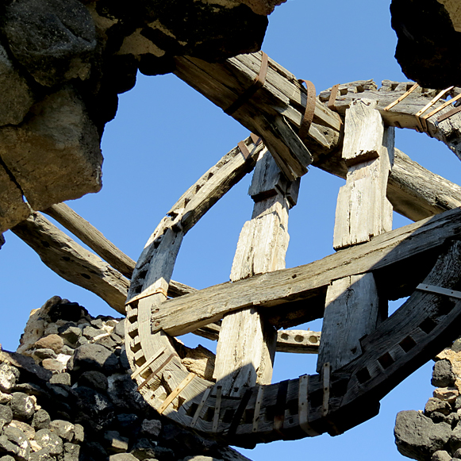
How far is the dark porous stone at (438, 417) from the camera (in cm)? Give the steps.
Edges: (429, 416), (445, 416)
True size ≈ 12.6 cm
Apparent size = 445 - 429 = 16 px
Focal length ≈ 640 px
Depth = focal length × true size / apparent size = 640 × 12.6 / 16 = 504.0 cm
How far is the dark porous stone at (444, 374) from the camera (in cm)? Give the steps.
Edges: (443, 359), (442, 387)
True size ≈ 23.4 cm
Apparent size = √((443 - 442)² + (387 - 359)²) = 28 px
Depth = focal length × true size / apparent size = 640 × 23.4 / 28 = 534.9 cm
